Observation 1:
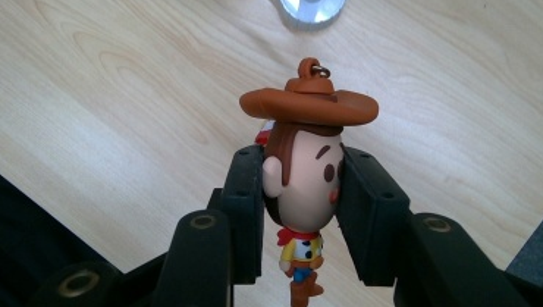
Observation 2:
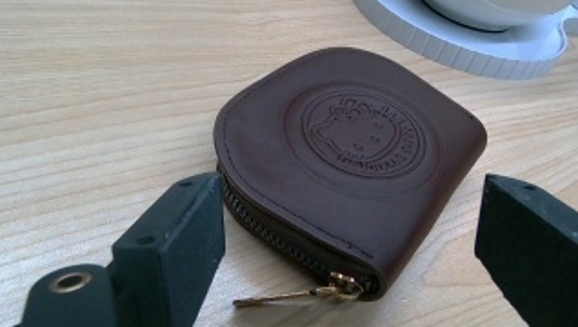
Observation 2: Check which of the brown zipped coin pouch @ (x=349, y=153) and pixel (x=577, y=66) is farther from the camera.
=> pixel (x=577, y=66)
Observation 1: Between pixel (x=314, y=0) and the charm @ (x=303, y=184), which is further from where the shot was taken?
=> pixel (x=314, y=0)
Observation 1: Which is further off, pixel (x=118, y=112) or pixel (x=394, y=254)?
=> pixel (x=118, y=112)
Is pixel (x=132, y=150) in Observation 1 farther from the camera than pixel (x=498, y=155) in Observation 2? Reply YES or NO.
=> YES
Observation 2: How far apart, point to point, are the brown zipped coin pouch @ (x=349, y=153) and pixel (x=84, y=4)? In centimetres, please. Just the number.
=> 17.6
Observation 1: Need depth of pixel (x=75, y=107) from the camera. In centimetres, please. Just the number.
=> 28.6
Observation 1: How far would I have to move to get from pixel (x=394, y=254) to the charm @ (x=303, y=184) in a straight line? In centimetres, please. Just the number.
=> 3.0
